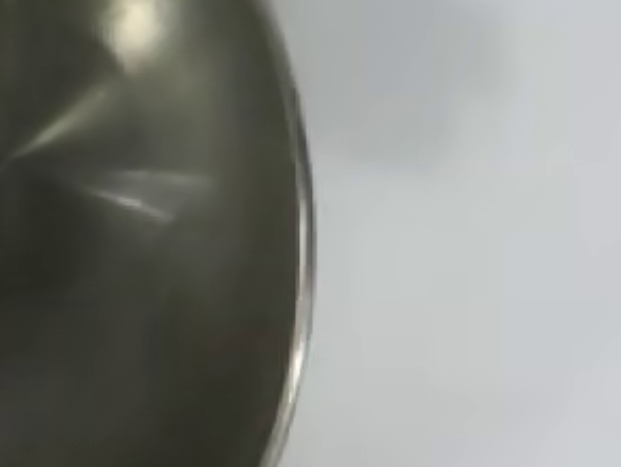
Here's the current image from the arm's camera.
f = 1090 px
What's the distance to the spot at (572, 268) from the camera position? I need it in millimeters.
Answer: Roughly 220 millimeters.
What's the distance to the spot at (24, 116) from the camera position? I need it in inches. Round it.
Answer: It's 9 inches away.
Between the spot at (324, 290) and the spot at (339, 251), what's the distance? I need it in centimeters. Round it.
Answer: I'd say 1 centimeter.
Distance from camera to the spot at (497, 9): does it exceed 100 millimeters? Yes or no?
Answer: Yes
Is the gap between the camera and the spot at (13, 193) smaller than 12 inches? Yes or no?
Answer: Yes
